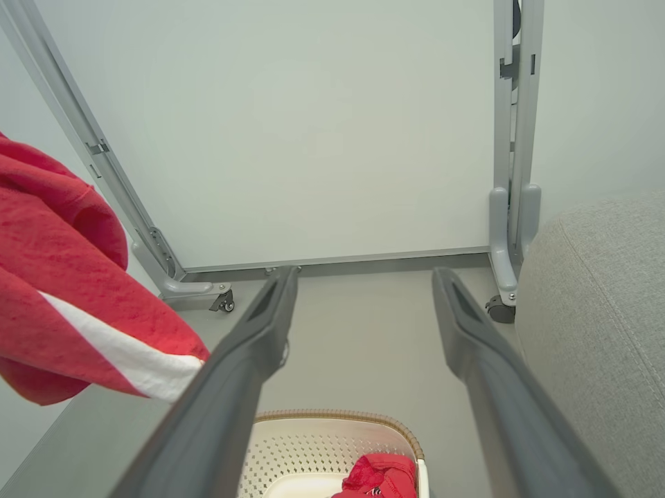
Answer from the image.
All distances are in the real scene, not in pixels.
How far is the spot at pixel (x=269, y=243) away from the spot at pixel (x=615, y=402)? It's about 0.844 m.
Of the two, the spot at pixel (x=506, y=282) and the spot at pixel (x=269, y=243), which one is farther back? Farther: the spot at pixel (x=269, y=243)
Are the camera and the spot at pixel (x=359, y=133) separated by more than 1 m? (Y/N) N
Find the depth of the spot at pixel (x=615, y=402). It's 0.263 m away.
